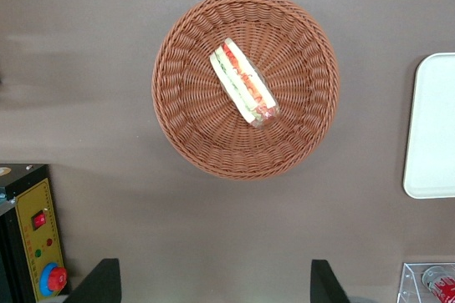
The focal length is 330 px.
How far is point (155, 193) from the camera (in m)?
0.61
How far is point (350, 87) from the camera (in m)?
0.56
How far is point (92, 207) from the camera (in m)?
0.62
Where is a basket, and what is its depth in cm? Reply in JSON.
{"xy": [276, 34], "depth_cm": 52.1}
